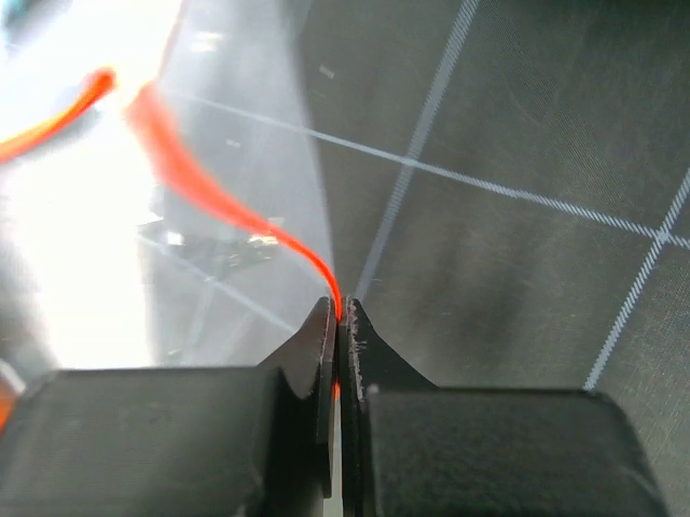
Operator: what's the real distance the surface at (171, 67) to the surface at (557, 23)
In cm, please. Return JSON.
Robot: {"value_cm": 25.7}
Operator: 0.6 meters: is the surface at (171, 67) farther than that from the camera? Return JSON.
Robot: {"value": false}
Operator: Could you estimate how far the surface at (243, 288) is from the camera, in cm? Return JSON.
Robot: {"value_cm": 26.2}
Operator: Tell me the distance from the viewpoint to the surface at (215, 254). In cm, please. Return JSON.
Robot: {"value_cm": 27.7}
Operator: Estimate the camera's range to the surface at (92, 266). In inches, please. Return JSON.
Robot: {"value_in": 13.9}
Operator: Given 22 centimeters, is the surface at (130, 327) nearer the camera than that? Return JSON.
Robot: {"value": false}
